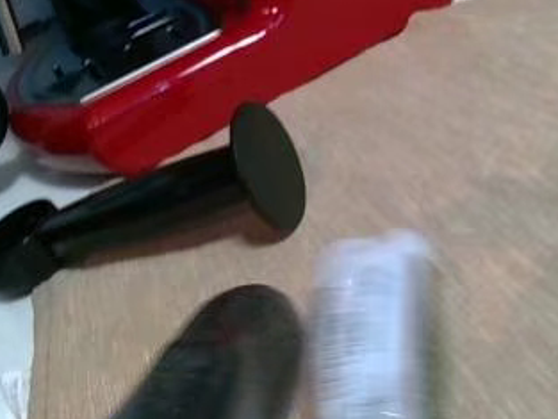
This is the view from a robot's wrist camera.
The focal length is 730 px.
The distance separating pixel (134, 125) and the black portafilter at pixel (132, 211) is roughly 3.2 in.
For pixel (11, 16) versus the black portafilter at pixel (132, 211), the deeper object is pixel (11, 16).
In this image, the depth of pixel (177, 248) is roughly 12.2 in.
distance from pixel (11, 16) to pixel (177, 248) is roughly 5.8 in
